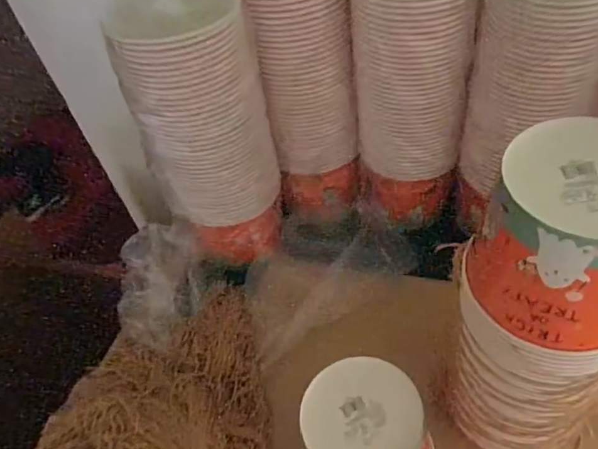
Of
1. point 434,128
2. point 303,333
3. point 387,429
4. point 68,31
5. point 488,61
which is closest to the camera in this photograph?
point 387,429

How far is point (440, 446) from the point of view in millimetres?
609

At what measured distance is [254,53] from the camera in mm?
646

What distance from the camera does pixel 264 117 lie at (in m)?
0.716

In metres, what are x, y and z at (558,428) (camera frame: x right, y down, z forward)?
(0.280, 0.220, 0.516)

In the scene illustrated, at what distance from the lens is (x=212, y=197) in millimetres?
740

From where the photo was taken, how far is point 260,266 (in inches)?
32.16

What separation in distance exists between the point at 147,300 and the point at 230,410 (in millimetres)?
221

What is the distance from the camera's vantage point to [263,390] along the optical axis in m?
0.689

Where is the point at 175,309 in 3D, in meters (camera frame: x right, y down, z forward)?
(-0.186, 0.130, 0.779)

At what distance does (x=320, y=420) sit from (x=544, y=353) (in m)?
0.234

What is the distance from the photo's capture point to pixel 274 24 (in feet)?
2.098

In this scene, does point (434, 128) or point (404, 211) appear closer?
point (434, 128)

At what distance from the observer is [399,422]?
510 mm

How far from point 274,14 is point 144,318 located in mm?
462

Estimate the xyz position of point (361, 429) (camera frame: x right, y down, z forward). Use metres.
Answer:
(0.066, 0.212, 0.511)

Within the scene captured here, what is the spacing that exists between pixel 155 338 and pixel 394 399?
0.378 m

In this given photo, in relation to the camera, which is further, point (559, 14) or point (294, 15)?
point (294, 15)

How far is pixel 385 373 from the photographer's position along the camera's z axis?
54.0 cm

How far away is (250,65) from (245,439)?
1.551 feet

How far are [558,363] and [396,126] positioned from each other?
0.389 m

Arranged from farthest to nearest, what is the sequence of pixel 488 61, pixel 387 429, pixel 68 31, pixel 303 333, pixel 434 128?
pixel 68 31
pixel 303 333
pixel 434 128
pixel 488 61
pixel 387 429

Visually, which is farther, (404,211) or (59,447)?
(404,211)
